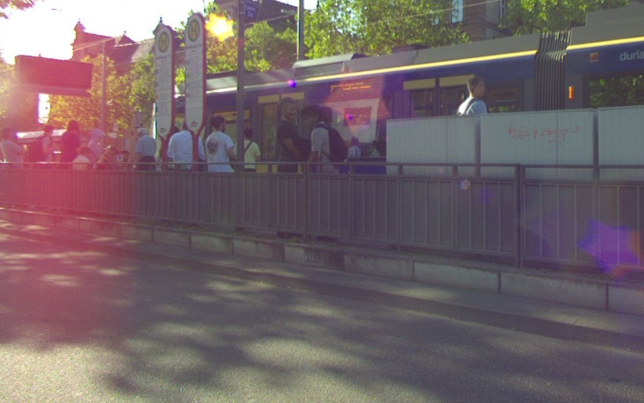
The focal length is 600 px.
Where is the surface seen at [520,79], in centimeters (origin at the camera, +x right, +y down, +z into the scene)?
(320, -190, 920)

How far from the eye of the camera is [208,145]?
981 cm

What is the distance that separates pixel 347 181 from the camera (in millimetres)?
6866

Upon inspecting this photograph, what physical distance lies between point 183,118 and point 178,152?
2.16 m

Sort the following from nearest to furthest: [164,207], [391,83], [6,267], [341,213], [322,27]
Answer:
[341,213]
[6,267]
[164,207]
[391,83]
[322,27]

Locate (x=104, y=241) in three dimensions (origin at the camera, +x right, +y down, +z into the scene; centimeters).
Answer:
(-339, 58, 1016)

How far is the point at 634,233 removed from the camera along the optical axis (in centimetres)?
461

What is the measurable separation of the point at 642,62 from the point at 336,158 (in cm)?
455

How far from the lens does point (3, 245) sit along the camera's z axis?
36.6 feet

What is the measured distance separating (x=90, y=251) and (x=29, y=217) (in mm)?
3822

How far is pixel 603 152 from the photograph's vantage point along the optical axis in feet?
16.3

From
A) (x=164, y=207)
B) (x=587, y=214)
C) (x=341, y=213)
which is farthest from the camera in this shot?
(x=164, y=207)

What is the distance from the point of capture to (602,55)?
814 centimetres

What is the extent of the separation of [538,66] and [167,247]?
20.4 feet

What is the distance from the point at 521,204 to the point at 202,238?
4774mm

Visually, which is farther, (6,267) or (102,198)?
(102,198)

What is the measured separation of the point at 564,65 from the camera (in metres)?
8.58

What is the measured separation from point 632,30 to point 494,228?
4.63 metres

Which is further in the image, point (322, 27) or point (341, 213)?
point (322, 27)

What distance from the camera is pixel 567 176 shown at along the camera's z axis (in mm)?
5097

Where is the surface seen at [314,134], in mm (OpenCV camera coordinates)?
(-73, -774, 7143)

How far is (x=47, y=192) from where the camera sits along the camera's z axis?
41.2 feet

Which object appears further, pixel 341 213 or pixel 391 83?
pixel 391 83
